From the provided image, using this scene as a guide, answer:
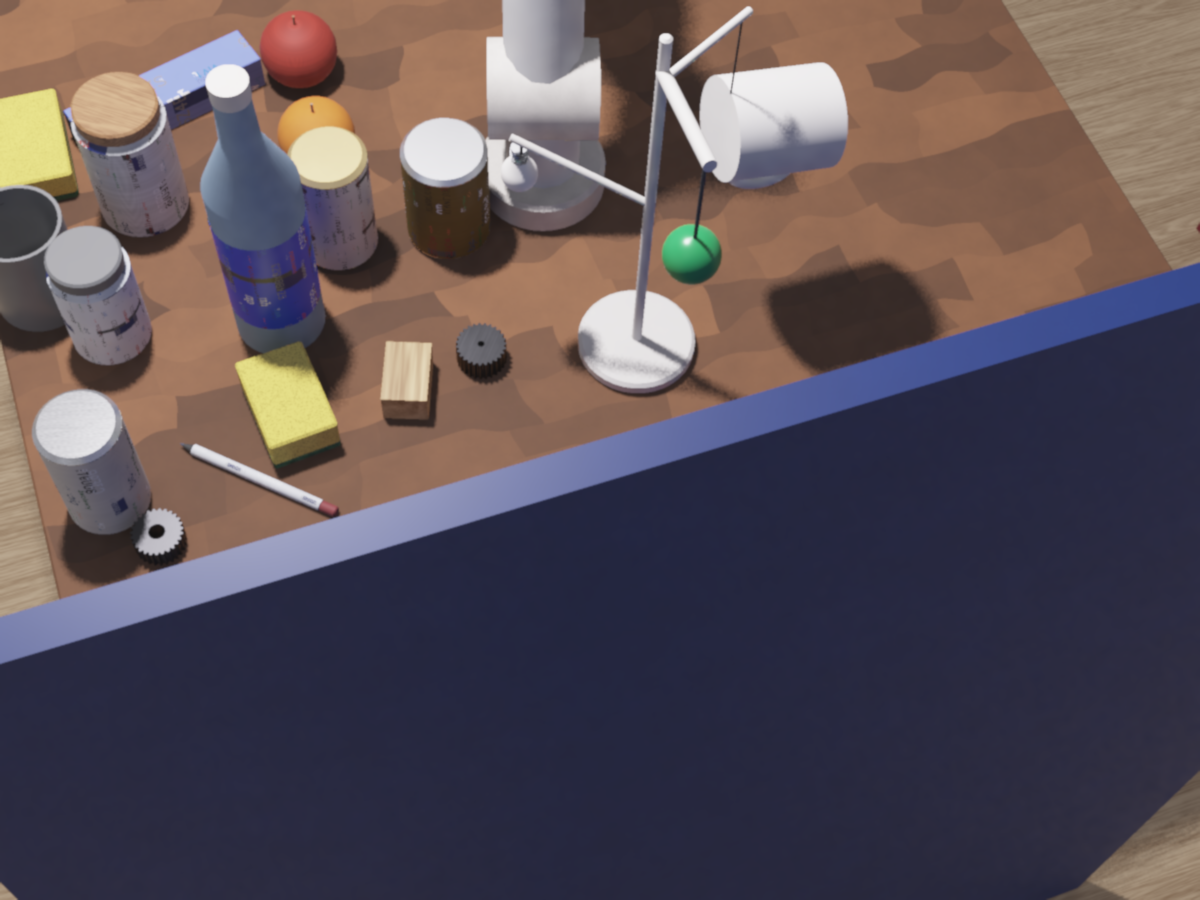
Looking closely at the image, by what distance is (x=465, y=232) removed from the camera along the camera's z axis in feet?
4.84

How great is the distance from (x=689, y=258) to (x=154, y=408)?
19.78 inches

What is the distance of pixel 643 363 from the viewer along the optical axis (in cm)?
144.6

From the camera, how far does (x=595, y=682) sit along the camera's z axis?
3.038 feet

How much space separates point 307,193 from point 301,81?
0.21 metres

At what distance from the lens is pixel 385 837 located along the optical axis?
1.02 m

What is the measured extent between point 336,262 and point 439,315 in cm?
10.1

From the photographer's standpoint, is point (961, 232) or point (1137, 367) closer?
point (1137, 367)

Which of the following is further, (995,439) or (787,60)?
(787,60)

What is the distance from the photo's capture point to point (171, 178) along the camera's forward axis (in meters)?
1.47

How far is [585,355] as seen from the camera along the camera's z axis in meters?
1.45

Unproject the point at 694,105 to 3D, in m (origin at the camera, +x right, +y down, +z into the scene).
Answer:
(0.089, -0.325, 1.606)

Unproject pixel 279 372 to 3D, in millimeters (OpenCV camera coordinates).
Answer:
(-264, -64, 1403)

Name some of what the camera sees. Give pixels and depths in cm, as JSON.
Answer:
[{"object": "gear", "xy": [156, 528], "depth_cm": 135.4}, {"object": "jar", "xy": [97, 295], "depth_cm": 135.7}]

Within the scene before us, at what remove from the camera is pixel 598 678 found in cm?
92.2

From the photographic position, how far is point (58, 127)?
4.998 feet

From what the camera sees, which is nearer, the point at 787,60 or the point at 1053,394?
the point at 1053,394

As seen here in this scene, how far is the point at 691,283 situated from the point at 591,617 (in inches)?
16.51
